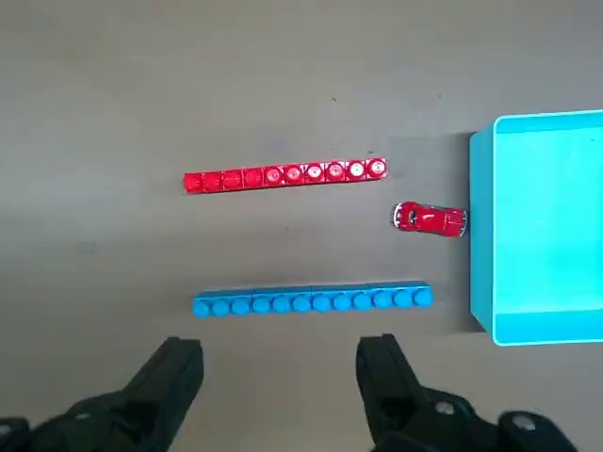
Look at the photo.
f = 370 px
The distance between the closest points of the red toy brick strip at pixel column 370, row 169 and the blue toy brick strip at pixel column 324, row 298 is 15.9cm.
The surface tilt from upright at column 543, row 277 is 90 degrees.
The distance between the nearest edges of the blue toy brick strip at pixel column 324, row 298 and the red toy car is 7.7cm.
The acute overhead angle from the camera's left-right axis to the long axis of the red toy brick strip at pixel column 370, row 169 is 5 degrees.
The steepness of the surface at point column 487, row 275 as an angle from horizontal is 85 degrees.
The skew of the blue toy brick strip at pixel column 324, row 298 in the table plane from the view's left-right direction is 3 degrees.
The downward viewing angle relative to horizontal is 84 degrees.
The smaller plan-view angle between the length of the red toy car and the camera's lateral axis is 7 degrees.
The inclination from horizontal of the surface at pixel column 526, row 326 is 76 degrees.
